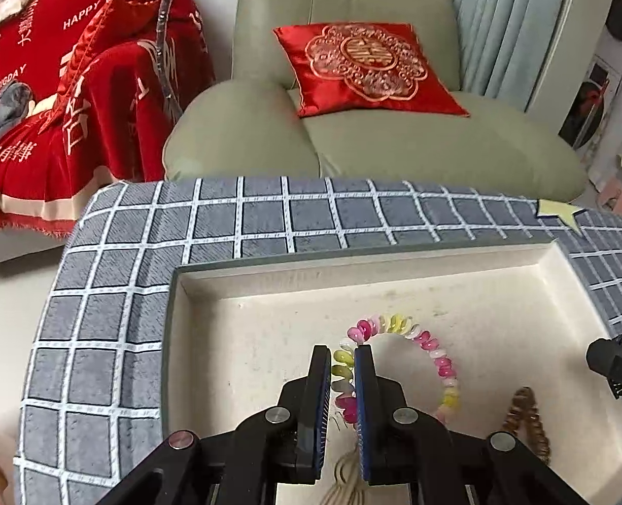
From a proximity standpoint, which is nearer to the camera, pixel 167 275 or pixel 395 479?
pixel 395 479

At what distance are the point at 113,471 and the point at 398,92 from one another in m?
0.78

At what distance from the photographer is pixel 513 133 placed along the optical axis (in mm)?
632

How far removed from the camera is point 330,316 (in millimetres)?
186

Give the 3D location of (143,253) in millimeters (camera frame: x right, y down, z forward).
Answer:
(-128, -1, 216)

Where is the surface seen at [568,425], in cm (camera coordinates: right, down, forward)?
(17.1, 11.5, 13.1)

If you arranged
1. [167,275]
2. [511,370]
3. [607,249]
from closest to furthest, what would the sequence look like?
[511,370] → [167,275] → [607,249]

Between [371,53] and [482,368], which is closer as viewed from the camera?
[482,368]

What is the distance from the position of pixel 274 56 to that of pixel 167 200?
73.0 cm

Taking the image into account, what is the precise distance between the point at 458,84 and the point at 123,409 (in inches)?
49.21

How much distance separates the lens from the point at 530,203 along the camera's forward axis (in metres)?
0.30

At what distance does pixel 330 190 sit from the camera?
0.28 m

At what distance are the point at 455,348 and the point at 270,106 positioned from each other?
0.56 m

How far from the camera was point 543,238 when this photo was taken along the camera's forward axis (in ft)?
0.69

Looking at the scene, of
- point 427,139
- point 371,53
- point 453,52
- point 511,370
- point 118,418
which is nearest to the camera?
point 118,418

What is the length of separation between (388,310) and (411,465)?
13.5 centimetres

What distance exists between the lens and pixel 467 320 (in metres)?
0.19

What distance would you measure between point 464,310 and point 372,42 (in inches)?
29.76

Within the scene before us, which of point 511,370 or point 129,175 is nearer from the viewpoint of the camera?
point 511,370

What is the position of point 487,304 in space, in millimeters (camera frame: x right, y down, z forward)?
(126, 37, 197)

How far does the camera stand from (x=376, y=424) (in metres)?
0.07

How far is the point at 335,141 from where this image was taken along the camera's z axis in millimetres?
543

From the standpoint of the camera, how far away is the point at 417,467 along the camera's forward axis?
5.6cm
